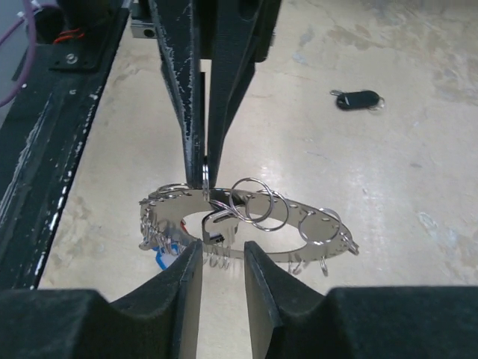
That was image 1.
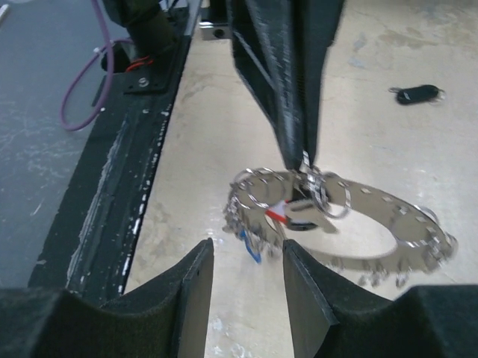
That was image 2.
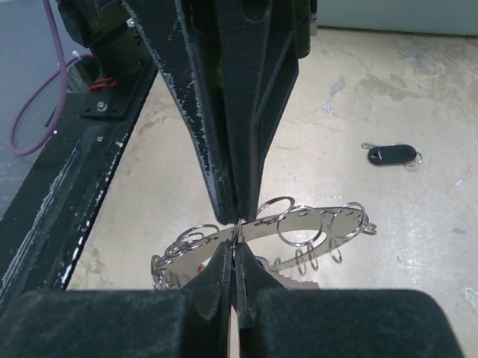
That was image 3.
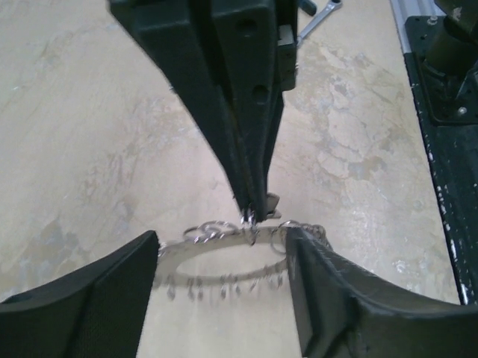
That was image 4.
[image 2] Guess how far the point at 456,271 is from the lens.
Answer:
0.274 m
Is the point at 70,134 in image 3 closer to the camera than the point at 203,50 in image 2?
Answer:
yes
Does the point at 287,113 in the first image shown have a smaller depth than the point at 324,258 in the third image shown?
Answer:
no
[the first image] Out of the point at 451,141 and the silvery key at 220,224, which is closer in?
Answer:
the silvery key at 220,224
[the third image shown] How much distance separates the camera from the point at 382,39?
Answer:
0.450 m
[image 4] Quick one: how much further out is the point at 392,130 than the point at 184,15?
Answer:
0.294 m
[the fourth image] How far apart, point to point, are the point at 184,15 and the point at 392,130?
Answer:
0.364 m
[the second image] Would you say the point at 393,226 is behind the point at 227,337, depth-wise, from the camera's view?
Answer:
no
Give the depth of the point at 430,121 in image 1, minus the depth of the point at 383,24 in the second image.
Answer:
-0.092 m
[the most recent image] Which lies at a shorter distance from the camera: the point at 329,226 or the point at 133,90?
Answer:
the point at 329,226
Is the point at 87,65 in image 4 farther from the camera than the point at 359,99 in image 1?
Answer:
yes
